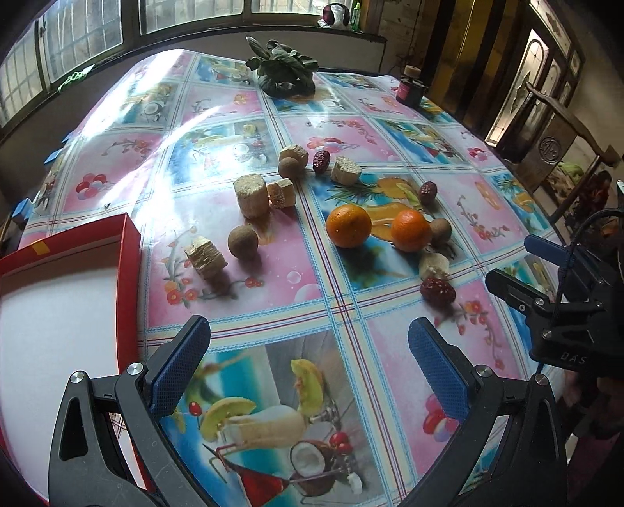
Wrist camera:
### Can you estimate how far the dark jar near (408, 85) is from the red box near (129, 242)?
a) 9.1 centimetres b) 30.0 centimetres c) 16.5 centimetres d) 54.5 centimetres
d)

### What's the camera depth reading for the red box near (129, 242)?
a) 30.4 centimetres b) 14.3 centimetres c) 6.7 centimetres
b)

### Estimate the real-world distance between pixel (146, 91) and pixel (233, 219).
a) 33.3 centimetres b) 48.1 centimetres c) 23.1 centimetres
a)

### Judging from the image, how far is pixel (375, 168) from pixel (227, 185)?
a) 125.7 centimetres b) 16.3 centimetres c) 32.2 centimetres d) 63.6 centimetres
b)

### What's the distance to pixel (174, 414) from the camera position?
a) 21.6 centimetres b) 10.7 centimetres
b)

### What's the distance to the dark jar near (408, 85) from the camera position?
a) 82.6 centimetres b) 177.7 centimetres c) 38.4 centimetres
c)

